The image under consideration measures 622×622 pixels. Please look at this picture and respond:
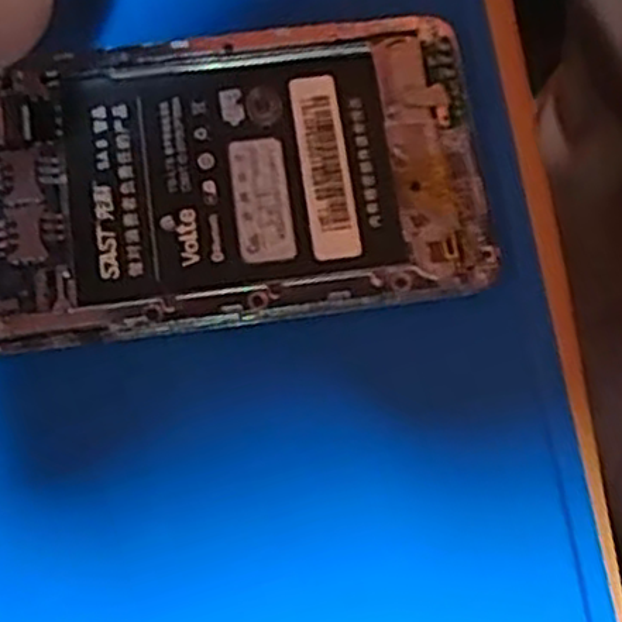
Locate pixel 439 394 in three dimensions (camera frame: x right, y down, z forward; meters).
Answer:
(0.029, 0.019, 0.203)

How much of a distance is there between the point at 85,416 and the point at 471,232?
9.5 cm

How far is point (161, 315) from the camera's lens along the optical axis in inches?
7.79

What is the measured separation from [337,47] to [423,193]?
0.042 meters

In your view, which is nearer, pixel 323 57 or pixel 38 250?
pixel 38 250

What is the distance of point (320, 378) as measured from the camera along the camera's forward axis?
203 millimetres

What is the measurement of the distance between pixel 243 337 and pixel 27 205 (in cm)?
5.5

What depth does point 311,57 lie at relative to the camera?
22.0 centimetres

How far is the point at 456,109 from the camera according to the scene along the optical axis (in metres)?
0.217

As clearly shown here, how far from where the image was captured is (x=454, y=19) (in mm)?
228

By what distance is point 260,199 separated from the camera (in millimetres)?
210

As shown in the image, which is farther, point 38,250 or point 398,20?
point 398,20

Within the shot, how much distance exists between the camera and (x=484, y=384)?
20.2 cm

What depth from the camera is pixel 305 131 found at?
21.5 centimetres

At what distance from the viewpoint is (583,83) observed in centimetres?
44.1

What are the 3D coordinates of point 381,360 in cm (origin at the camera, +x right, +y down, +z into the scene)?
(1.6, 1.1, 20.4)

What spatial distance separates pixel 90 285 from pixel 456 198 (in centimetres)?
8.5

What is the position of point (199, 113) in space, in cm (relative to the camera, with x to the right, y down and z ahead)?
(-2.6, -4.6, 21.6)

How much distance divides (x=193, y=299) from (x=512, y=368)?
0.072 meters

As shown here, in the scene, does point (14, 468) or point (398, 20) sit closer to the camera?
point (14, 468)
